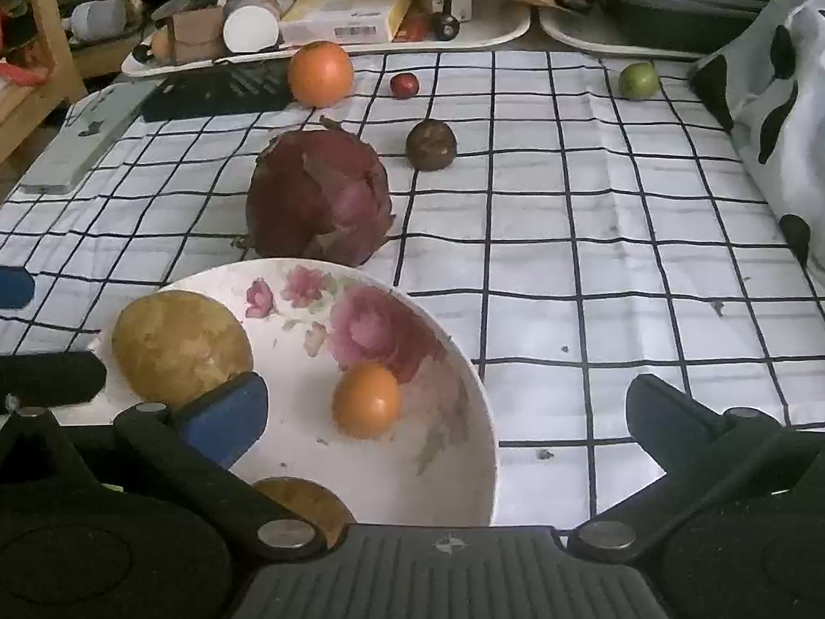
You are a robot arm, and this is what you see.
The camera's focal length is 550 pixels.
Which way, right or left in the camera's view, would the small red fruit at 404,84 move if kicked on the side turned toward the green fruit at 640,77?
Answer:
left
To crop this photo so the dark brown round fruit at 433,140 stays in but the green fruit at 640,77 is cut off, which side should I trim from, left or right?
Answer:
right
